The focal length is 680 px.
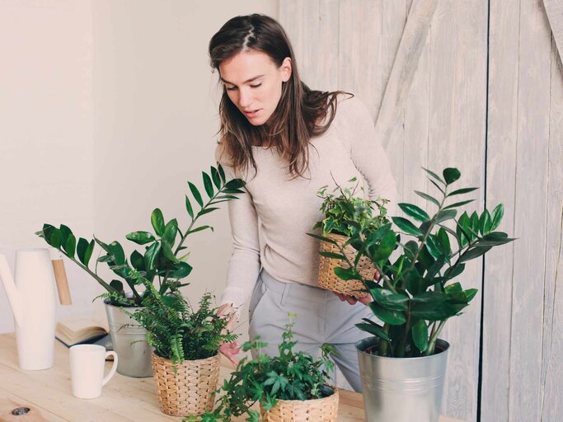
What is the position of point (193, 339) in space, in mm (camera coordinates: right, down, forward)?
(-188, 274, 1454)

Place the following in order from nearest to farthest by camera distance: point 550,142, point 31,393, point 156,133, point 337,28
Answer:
point 31,393, point 550,142, point 337,28, point 156,133

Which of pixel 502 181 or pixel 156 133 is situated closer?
pixel 502 181

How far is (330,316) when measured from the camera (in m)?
2.02

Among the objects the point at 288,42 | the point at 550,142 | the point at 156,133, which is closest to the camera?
the point at 288,42

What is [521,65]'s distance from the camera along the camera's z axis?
240 centimetres

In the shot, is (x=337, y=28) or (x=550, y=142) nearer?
(x=550, y=142)

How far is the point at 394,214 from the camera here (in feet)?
8.22

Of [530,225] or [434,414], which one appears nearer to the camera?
[434,414]

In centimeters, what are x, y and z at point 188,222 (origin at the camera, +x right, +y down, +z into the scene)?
(-51, 7, 373)

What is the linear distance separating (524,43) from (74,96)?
2.88 m

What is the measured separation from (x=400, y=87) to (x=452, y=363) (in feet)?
3.60

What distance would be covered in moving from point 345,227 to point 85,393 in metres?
0.71

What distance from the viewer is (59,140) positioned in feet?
13.9

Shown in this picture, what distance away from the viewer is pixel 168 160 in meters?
3.82

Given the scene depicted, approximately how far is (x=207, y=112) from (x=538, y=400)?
211cm

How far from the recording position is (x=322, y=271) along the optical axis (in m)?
1.71

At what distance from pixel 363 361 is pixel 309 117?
868mm

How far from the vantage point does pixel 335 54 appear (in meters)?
2.93

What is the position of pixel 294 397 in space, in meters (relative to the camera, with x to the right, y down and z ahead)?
(0.02, 0.34, 1.24)

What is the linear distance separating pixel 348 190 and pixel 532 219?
1.14m

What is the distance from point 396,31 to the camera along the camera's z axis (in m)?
2.73

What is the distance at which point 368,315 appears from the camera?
7.00 feet
